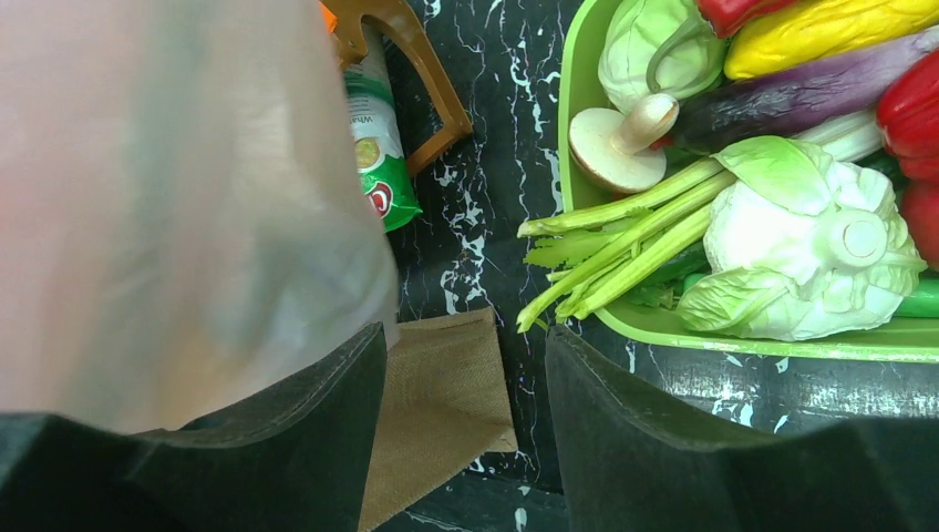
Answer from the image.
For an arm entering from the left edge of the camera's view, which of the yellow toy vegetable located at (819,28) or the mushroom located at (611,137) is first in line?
the mushroom
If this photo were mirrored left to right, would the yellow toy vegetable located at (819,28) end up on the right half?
no
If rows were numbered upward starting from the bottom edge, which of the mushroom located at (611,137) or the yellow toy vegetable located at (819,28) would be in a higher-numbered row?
the yellow toy vegetable
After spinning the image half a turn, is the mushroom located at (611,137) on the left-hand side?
yes
